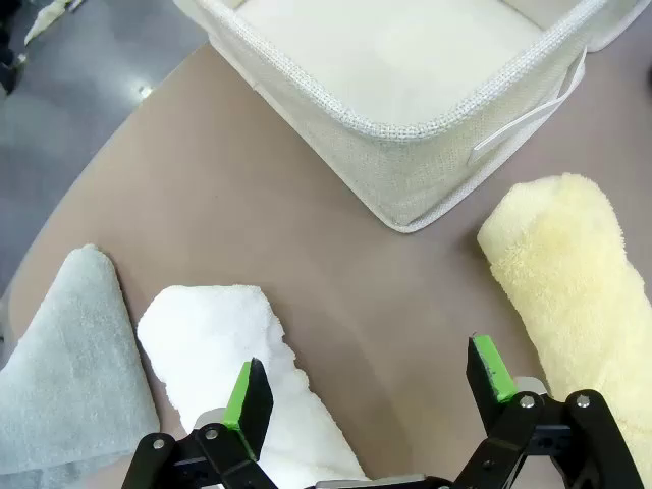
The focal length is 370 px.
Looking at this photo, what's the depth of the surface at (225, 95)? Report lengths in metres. about 0.268 m
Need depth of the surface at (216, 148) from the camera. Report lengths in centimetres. about 26.2 cm
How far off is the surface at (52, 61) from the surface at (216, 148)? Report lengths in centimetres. about 192.1 cm
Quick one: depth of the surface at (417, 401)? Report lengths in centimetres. about 22.7 cm
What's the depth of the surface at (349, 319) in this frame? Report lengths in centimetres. about 24.0 cm
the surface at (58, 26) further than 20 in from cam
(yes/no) yes
